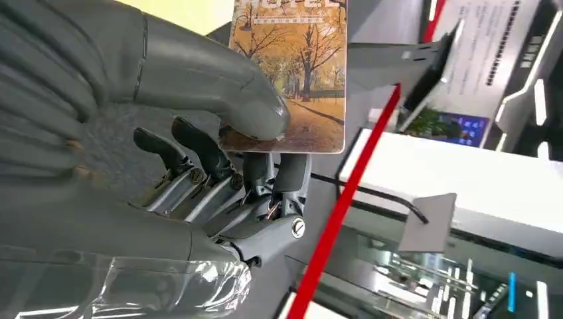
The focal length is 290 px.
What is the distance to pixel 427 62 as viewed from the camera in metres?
1.198

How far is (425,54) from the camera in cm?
121.7

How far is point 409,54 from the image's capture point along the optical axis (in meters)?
1.257

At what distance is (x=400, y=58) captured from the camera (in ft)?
4.185
